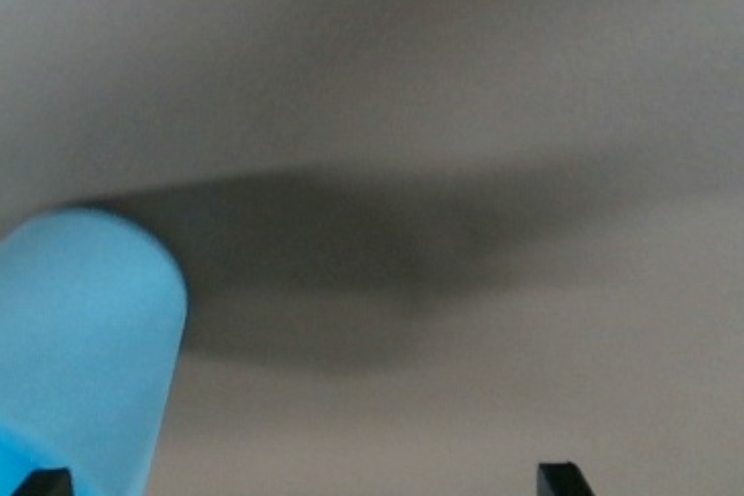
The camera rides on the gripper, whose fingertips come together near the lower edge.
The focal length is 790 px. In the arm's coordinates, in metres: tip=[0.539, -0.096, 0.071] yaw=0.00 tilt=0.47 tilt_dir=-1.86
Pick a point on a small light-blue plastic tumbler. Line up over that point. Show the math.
Small light-blue plastic tumbler: pixel (37, 366)
Spot straight below the gripper: (357, 256)
Offset right in the image ≈ -0.065 m
Offset up in the image ≈ 0.010 m (measured parallel to the ground, though from here the point appears below the landing spot)
Image right, in the arm's axes = (cos(yaw), sin(yaw)) = (cos(0.00), sin(0.00)) = (1.000, 0.000)
Image up, in the arm's axes = (-sin(yaw), cos(yaw)) = (0.000, 1.000)
Move = offset right · image right + offset up · image up = -0.065 · (1.000, 0.000) + 0.010 · (0.000, 1.000) = (-0.065, 0.010) m
Goal = tip + move = (0.539, -0.096) + (-0.065, 0.010) = (0.474, -0.086) m
Length of the move = √((-0.065)² + 0.010²) = 0.066 m
Already lined up (within 0.02 m)? 0.066 ≥ 0.02, so no
